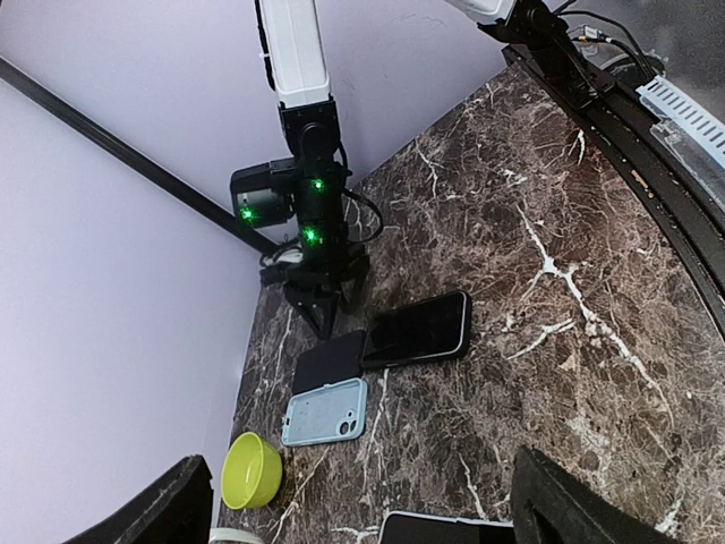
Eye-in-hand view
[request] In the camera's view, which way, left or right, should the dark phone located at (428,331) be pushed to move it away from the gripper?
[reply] right
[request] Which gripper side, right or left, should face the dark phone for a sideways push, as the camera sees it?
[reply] right
